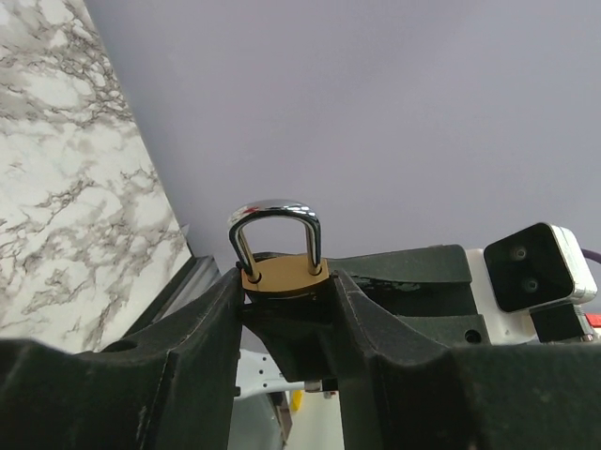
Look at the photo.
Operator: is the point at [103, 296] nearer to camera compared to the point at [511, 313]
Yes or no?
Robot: no
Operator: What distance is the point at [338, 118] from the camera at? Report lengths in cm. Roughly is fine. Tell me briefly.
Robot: Estimated at 62 cm.
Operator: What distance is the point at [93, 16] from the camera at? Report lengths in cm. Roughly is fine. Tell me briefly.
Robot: Approximately 58 cm.
